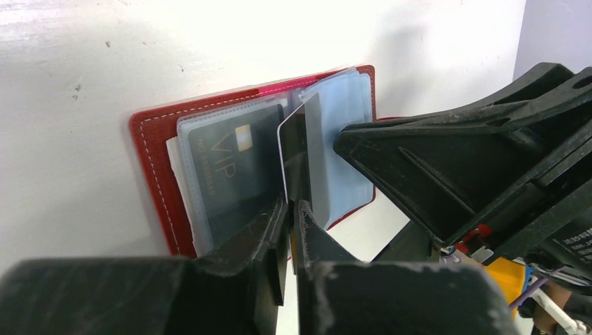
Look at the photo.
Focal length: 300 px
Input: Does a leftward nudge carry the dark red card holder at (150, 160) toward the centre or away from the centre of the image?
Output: away from the centre
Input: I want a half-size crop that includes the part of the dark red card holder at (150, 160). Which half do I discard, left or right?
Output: right
